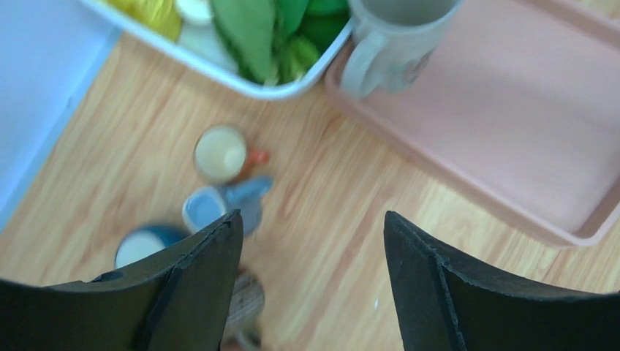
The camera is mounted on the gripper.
If you had to nudge the orange mug out of the gripper's reach, which direction, left or right, in the camera frame would you nudge it?
left

After giving the photo a quarter turn to the right, is the gripper above or below the orange mug?
below

